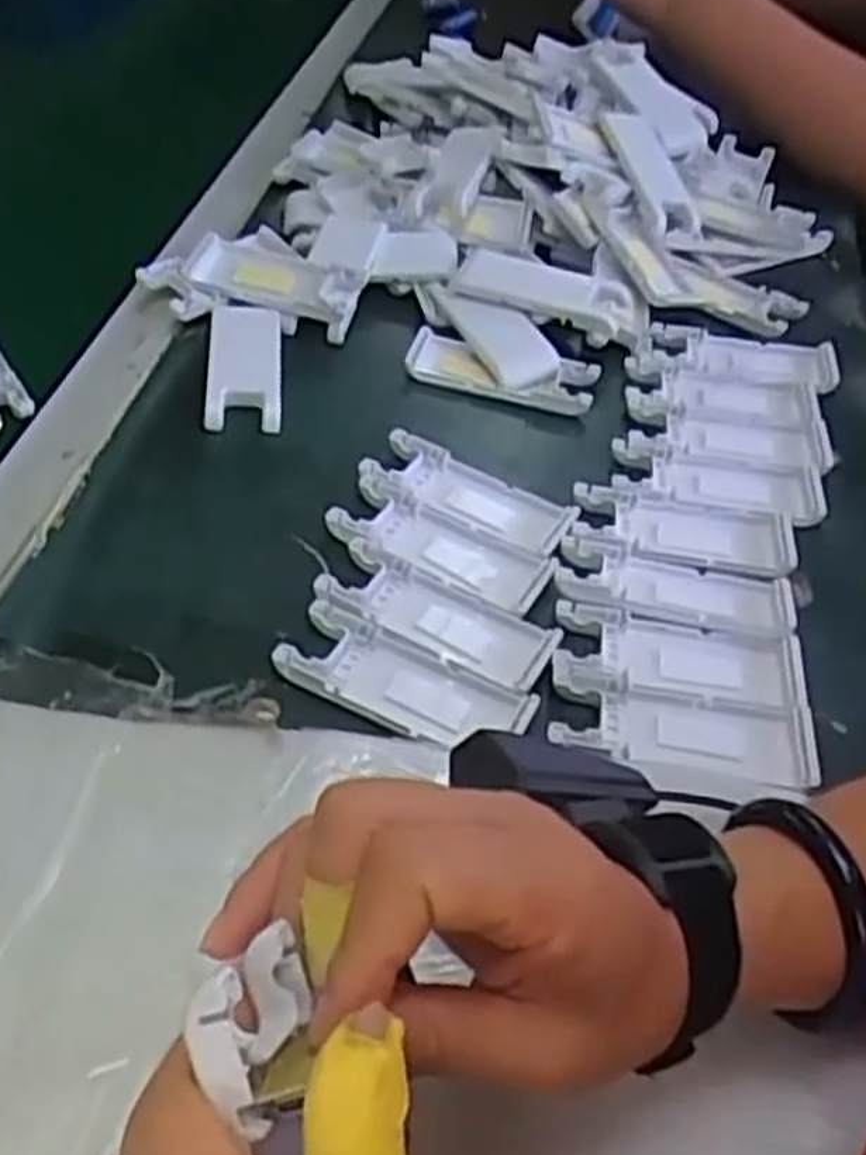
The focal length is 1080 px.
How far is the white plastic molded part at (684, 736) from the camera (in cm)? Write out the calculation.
Edges: (549, 726), (816, 754)
Real span ~ 10.9 cm
Span in pixels = sqrt((816 - 549)**2 + (754 - 726)**2) = 268 px
Depth = focal length * real span / span in pixels = 1080 * 10.9 / 268 = 43.9 cm
